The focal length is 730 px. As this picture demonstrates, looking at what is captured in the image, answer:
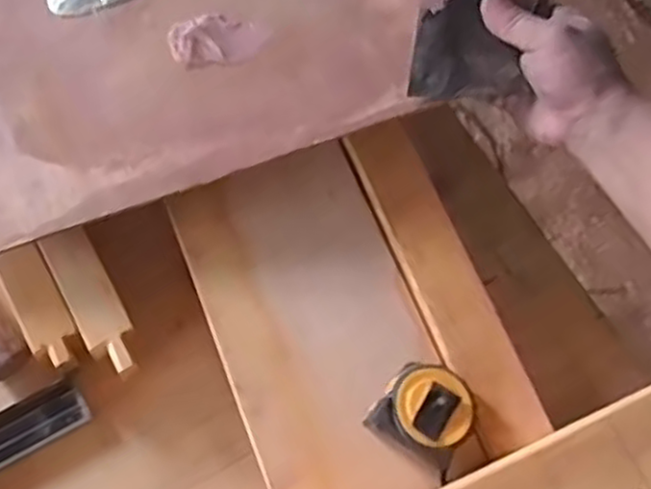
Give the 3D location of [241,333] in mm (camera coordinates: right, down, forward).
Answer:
(-61, 64, 533)

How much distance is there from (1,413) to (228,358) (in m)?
0.18

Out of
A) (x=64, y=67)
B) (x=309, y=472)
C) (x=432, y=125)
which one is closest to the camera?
(x=309, y=472)

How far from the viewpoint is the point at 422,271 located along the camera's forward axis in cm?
56.2

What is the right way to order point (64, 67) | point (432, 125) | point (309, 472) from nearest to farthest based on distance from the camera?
point (309, 472) → point (64, 67) → point (432, 125)

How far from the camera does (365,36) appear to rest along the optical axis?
1.887ft

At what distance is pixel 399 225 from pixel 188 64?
20.6 centimetres

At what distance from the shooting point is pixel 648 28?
1.79 m

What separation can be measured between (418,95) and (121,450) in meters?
0.35

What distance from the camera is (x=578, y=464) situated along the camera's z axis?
1.582 feet

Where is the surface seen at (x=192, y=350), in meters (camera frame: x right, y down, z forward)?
(-0.106, 0.085, 0.581)

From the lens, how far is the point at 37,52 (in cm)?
56.8

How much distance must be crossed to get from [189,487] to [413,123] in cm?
35.5

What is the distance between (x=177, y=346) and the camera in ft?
1.90

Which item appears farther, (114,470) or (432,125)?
(432,125)

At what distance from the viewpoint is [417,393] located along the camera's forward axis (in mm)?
512

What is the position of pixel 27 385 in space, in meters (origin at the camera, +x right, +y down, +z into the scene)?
(-0.228, 0.109, 0.544)

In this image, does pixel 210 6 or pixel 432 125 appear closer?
pixel 210 6

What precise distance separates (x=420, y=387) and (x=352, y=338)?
0.06 m

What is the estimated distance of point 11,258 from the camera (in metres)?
0.53

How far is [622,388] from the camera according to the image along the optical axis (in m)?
0.64

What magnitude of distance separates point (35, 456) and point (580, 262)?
4.120 ft
